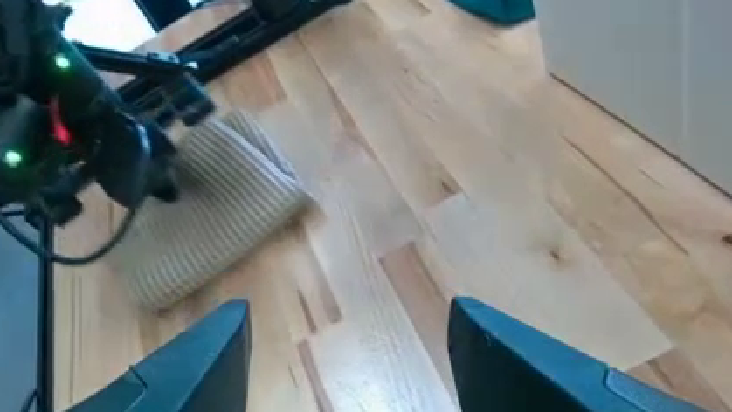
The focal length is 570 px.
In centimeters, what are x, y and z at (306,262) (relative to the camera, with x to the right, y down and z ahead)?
(-5.2, 4.9, 48.0)

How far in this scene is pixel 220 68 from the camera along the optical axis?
0.70 meters

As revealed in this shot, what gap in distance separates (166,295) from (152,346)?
0.05m

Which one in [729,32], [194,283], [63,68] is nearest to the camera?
[729,32]

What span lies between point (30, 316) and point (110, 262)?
4.07 inches

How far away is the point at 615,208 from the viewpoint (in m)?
0.42

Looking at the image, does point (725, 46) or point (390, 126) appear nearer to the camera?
point (725, 46)

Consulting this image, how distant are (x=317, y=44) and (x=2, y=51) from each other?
366mm

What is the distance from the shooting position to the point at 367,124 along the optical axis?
0.56m

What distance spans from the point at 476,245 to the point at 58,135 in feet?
1.09

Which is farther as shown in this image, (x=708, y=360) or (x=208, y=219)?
(x=208, y=219)

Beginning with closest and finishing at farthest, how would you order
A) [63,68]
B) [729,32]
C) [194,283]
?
[729,32]
[63,68]
[194,283]

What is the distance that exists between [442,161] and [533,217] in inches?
3.82

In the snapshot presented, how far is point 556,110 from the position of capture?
19.33 inches

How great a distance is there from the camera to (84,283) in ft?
1.82

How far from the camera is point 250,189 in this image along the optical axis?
555 millimetres

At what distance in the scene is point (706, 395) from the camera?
1.092ft

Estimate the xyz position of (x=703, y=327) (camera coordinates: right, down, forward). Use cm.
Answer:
(19.9, 7.3, 35.5)

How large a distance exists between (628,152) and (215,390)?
0.43 m

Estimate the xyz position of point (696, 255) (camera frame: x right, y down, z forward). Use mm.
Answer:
(209, 32, 382)

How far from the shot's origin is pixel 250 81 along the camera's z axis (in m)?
0.67

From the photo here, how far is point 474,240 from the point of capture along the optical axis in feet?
1.45
